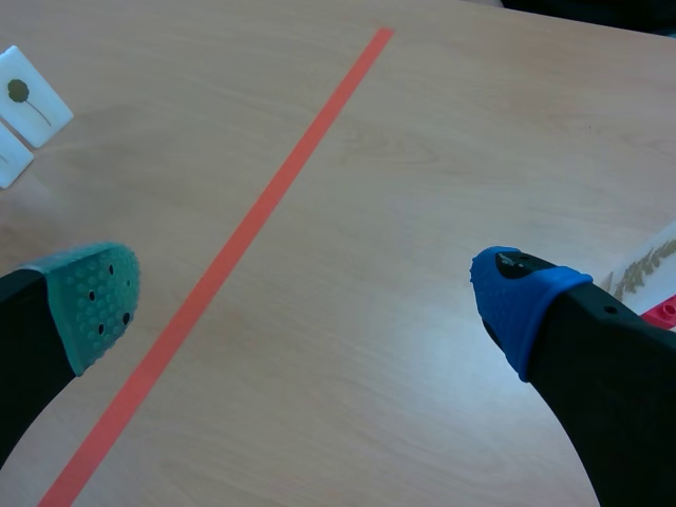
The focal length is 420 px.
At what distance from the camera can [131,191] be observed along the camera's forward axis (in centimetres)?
41.0

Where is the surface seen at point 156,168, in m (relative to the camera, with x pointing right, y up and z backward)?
(-0.194, 0.086, -0.425)

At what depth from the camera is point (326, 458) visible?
276 millimetres

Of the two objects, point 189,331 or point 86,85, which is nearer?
point 189,331

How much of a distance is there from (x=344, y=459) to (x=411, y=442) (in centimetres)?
4.7

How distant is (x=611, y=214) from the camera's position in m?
0.371

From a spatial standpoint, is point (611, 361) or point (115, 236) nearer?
point (611, 361)

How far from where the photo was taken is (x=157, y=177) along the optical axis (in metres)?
0.418

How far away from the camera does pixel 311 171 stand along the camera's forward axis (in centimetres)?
41.3

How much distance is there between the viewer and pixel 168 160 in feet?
1.412

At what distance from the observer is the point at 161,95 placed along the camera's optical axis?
0.489 meters

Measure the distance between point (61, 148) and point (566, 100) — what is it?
1.834 ft

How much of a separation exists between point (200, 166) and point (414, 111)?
0.237m

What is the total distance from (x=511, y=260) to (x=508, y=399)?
0.764ft

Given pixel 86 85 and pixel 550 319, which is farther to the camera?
pixel 86 85

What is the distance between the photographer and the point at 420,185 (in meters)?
0.398

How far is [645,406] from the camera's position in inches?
2.51

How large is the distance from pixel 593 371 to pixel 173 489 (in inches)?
11.25

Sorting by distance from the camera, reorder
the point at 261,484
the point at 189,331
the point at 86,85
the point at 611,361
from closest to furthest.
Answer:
the point at 611,361 → the point at 261,484 → the point at 189,331 → the point at 86,85

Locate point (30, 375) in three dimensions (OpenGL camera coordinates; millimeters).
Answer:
(-61, -24, -79)

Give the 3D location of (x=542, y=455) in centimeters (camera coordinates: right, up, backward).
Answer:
(13.2, -13.6, -27.2)

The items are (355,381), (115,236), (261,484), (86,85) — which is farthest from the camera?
(86,85)

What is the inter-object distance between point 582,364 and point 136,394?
314 millimetres
